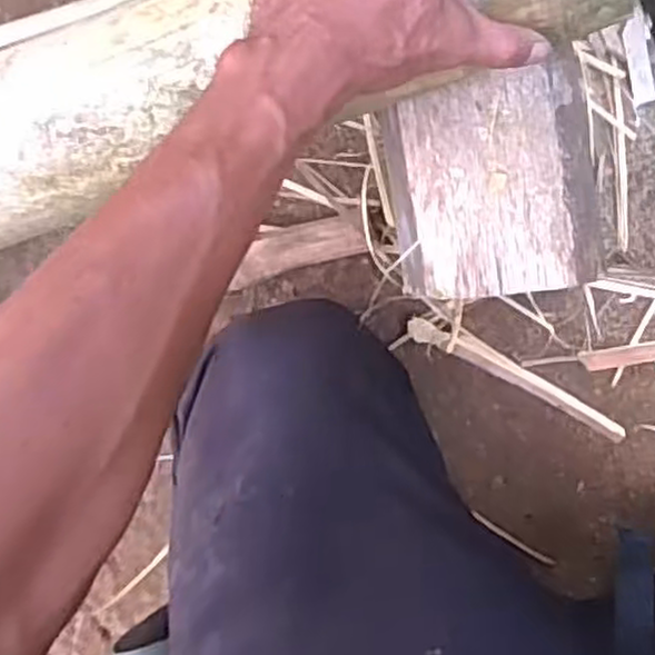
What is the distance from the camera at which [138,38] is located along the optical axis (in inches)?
15.27

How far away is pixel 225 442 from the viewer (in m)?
0.51

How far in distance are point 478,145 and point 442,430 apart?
0.25 metres

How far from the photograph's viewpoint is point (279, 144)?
1.014 feet

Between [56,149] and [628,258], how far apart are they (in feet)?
1.28

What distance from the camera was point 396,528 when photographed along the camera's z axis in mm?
483

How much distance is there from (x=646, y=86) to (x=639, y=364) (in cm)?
21.2

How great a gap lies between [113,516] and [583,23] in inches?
11.30

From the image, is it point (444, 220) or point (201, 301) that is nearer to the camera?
point (201, 301)

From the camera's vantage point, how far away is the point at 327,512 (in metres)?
0.48

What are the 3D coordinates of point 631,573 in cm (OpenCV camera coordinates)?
(18.8, 15.0, 49.3)

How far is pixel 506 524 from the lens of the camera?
0.63 m

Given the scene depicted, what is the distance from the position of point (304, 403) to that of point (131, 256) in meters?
0.24

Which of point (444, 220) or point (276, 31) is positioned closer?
point (276, 31)

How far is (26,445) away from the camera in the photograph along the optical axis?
263 mm

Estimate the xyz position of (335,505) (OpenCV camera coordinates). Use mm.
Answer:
(10, 96, 485)

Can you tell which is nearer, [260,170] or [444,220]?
[260,170]

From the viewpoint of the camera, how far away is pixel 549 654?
18.03 inches

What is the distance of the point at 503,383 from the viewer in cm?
61.4

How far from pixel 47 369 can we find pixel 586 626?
34.1cm

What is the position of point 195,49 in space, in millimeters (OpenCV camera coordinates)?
(-60, -131, 378)
